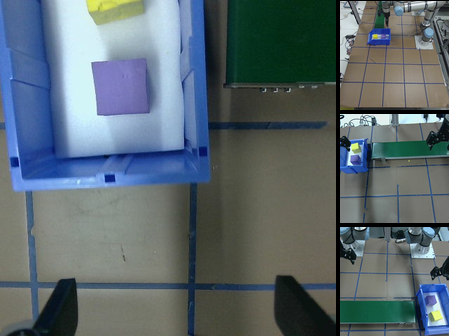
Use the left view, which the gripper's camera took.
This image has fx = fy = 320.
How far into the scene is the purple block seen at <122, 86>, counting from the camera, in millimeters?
317
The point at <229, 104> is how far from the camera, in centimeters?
38.1
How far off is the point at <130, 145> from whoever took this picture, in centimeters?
35.7
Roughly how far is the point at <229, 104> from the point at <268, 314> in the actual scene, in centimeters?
27.6
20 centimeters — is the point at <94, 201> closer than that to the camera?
no
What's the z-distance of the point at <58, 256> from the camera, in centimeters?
41.0
